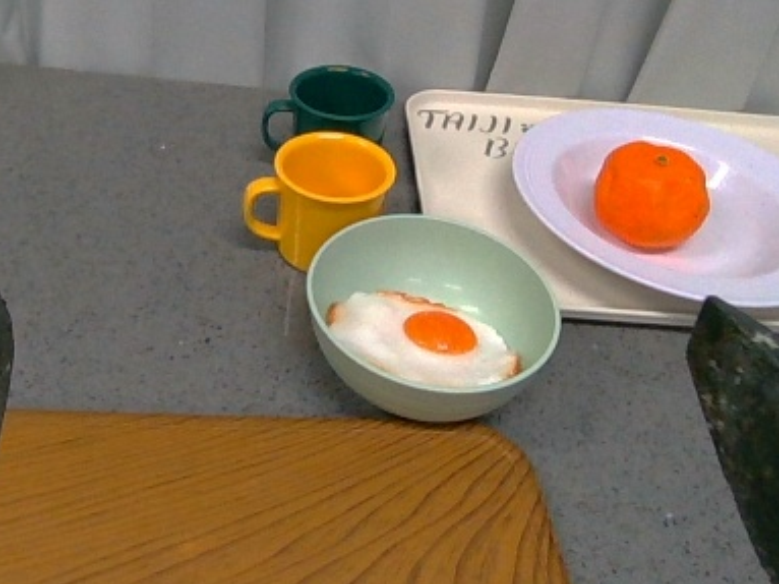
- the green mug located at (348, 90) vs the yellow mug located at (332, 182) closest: The yellow mug.
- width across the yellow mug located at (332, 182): 86 millimetres.
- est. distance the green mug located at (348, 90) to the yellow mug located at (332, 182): 109 millimetres.
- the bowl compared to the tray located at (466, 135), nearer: The bowl.
